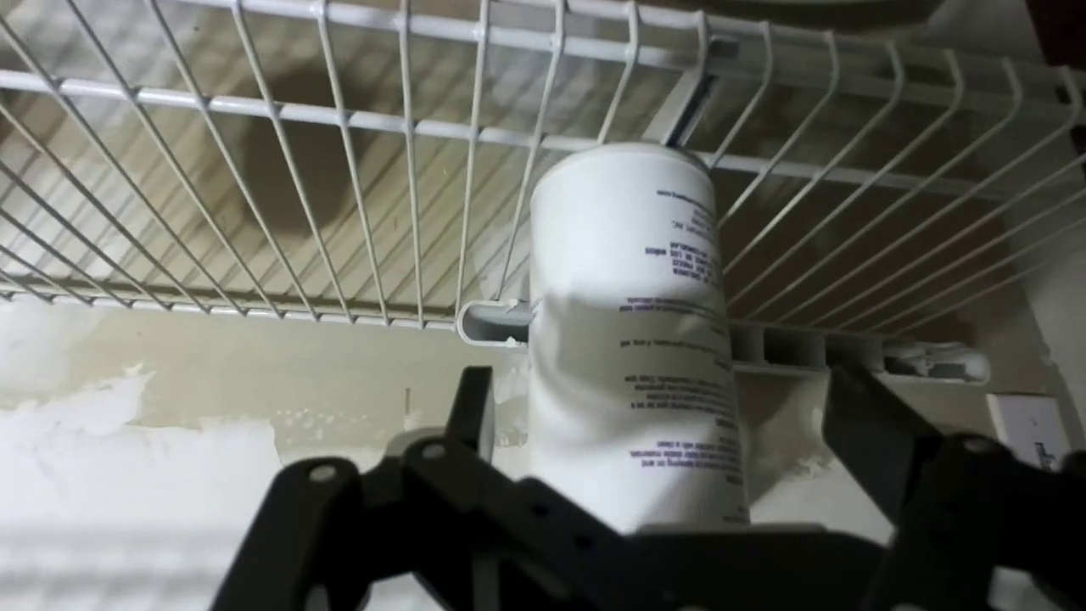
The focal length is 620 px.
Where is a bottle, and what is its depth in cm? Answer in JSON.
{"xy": [632, 339], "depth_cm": 21.4}
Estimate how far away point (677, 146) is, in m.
0.26
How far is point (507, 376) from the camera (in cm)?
49.3
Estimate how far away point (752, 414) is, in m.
0.51
